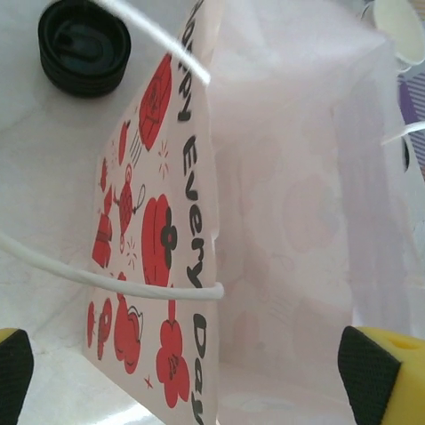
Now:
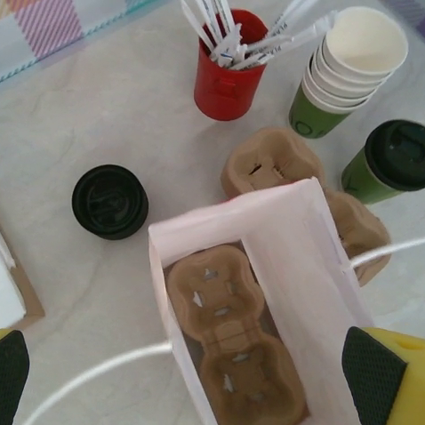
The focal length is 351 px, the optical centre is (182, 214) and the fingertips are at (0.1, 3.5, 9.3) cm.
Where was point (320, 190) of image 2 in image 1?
[389, 56]
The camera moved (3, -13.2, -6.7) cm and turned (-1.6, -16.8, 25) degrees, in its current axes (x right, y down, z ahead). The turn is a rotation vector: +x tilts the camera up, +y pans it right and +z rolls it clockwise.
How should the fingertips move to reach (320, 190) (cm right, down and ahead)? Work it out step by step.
Same point in image 1: (389, 56)
Lens distortion: small
Without the rotation = (389, 56) rotated by (1.6, 16.8, -25) degrees = (441, -109)
Parallax in y = -109 − 190 = -299 px
Pixels from centre = -109 − 214 = -323 px
Depth = (focal length × move down − pixels from centre × move ahead) ÷ parallax = (351 × (-13.2) − (-323) × (-6.7)) ÷ (-299) = (-4633.2 − 2164.1) ÷ (-299) = -6797.3 ÷ (-299) = 22.7 cm
Right of the camera = (x − centre x) × depth ÷ focal length = (320 − 182) × 22.7 ÷ 351 = 8.9 cm
Down from the camera = (y − centre y) × depth ÷ focal length = (190 − 214) × 22.7 ÷ 351 = -1.6 cm
From the fingertips = (right, down, depth) − fingertips = (8.9, -1.6, 22.7) − (0.1, 3.5, 9.3) = (8.8, -5.1, 13.4) cm
Between the fingers? no
